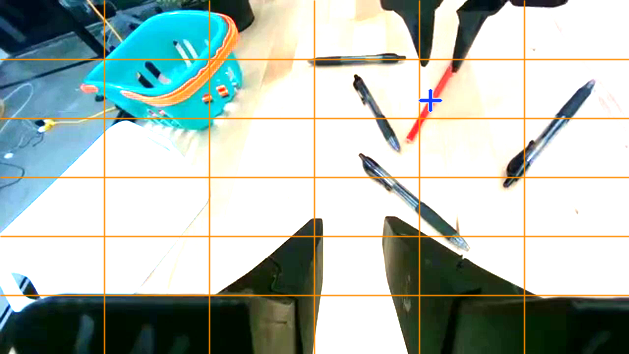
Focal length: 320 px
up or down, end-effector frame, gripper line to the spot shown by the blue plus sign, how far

up: 18 mm

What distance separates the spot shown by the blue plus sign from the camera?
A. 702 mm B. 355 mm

B

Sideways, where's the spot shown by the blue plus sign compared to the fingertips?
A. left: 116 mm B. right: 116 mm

B

